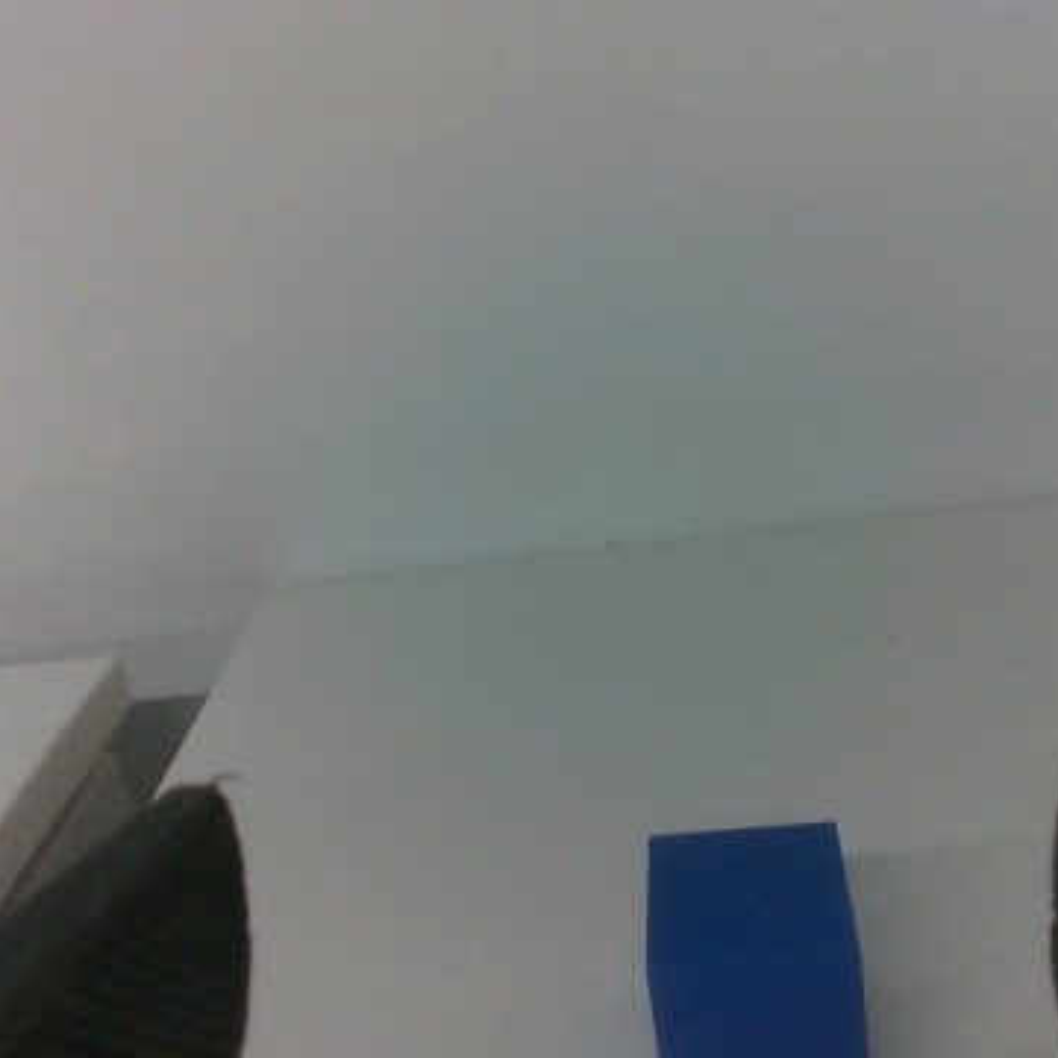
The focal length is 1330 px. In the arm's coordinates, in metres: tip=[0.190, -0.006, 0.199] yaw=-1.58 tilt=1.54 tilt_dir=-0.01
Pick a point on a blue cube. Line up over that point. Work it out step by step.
Blue cube: at (753, 941)
Where the gripper would land: below the image
Gap right in the image ≈ 0.016 m
Gap up in the image ≈ 0.152 m
Image right, in the arm's axes = (cos(yaw), sin(yaw)) = (cos(-1.58), sin(-1.58)) = (-0.009, -1.000)
Image up, in the arm's axes = (-sin(yaw), cos(yaw)) = (1.000, -0.009)
Move = gap right · image right + gap up · image up = 0.016 · (-0.009, -1.000) + 0.152 · (1.000, -0.009) = (0.152, -0.017) m
Goal = tip + move = (0.190, -0.006) + (0.152, -0.017) = (0.342, -0.023) m
Length of the move = √(0.152² + (-0.017)²) = 0.153 m
Lined up before moving (within 0.02 m)? 0.153 ≥ 0.02, so no
